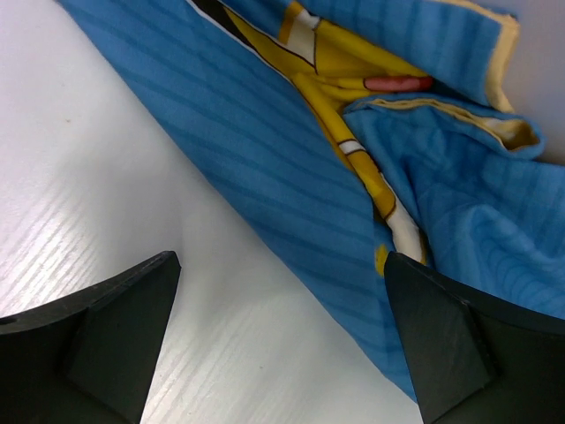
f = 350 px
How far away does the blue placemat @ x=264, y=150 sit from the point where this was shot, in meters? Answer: The camera is 0.148 m from the blue placemat @ x=264, y=150.
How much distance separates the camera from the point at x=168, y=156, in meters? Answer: 0.143 m, roughly.
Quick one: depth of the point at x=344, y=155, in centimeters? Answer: 17.3 cm or so.
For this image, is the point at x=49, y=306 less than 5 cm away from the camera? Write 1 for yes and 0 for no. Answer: 0
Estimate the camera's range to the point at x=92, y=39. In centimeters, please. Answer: The depth is 12.4 cm.
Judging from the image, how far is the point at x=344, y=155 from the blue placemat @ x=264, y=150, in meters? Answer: Around 0.046 m.
